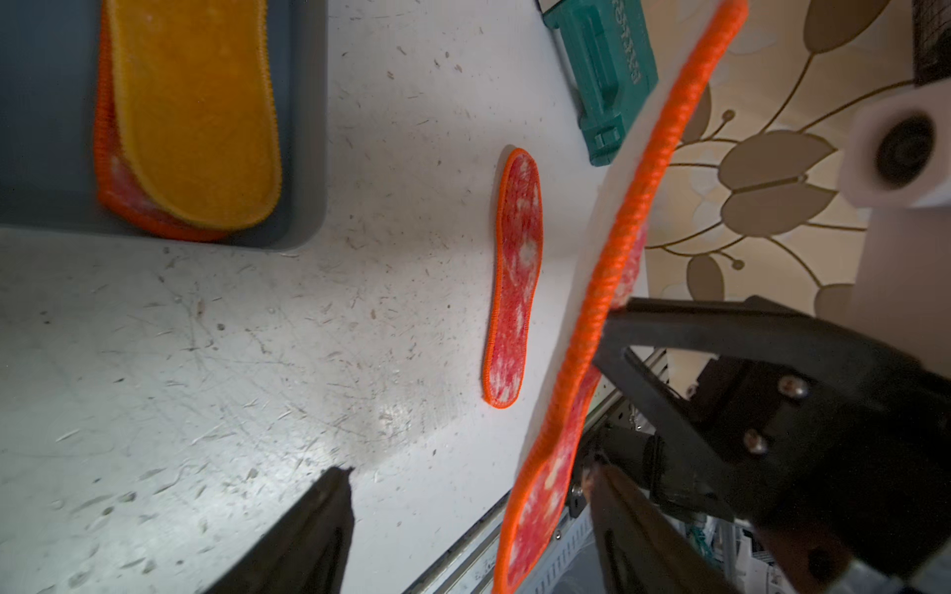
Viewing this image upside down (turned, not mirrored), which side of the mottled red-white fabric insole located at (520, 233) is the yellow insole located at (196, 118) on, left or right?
Right
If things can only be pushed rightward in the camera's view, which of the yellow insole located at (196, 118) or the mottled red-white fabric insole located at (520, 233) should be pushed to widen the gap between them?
The mottled red-white fabric insole
